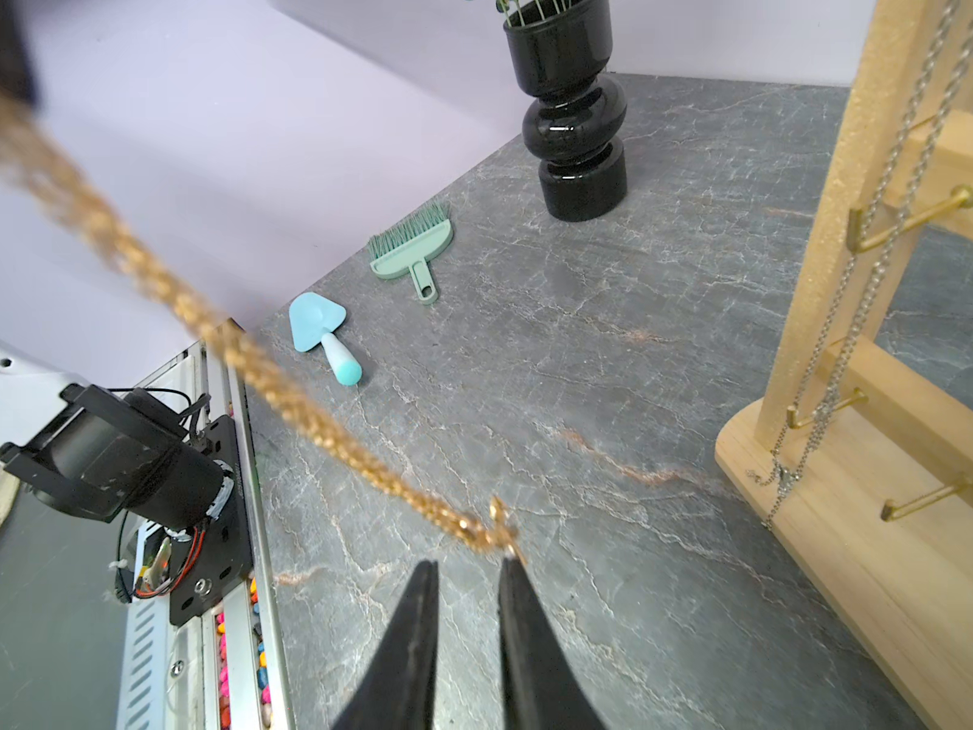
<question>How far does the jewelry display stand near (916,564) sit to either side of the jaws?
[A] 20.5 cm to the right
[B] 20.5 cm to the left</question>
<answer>A</answer>
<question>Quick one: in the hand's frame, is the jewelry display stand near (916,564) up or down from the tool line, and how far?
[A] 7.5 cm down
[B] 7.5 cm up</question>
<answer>A</answer>
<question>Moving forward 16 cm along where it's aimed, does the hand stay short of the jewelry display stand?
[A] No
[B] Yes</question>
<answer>A</answer>
